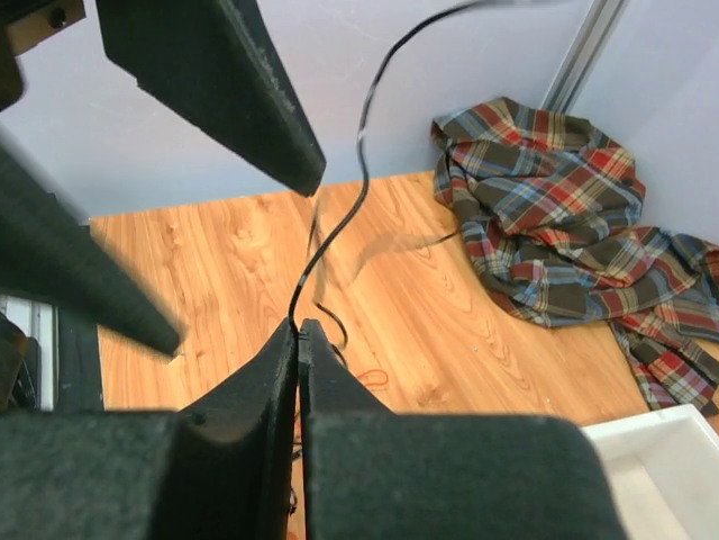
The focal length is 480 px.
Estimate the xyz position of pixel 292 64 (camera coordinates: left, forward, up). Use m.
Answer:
(0.078, 0.555, 0.239)

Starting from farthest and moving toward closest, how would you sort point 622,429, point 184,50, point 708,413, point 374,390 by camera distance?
point 708,413 > point 374,390 > point 622,429 > point 184,50

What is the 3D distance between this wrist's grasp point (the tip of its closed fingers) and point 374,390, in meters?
0.324

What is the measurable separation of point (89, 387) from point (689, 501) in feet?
1.698

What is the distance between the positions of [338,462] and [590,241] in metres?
0.647

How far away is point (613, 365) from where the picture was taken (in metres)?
0.530

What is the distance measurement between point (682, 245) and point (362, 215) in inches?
15.99

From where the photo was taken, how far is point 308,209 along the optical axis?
24.15 inches

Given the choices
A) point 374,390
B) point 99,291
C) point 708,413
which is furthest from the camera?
point 708,413

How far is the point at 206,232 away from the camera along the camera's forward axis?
0.556 meters

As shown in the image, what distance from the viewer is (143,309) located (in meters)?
0.092

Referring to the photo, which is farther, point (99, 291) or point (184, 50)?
point (184, 50)

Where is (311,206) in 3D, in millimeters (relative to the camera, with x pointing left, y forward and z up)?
(62, 619, 82)

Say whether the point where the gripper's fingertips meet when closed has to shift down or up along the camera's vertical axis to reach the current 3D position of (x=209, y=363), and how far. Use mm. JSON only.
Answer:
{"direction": "down", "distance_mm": 69}

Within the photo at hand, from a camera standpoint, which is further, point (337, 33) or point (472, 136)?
point (472, 136)

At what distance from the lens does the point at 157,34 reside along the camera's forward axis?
12.0 cm

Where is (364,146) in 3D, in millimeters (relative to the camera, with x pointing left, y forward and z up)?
(-6, 688, 175)

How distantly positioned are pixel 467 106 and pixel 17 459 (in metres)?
0.752

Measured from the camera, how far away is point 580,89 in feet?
2.435

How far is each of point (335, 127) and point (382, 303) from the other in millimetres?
260

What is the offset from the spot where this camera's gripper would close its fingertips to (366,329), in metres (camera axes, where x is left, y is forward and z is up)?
(-0.024, 0.355, -0.042)

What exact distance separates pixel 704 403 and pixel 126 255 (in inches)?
24.24

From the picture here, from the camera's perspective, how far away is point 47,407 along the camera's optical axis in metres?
0.386

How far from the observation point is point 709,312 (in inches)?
23.30

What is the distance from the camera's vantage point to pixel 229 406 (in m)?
0.079

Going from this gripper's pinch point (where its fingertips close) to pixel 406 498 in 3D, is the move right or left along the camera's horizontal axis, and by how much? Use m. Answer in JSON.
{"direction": "right", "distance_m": 0.021}

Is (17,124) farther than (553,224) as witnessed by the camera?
No
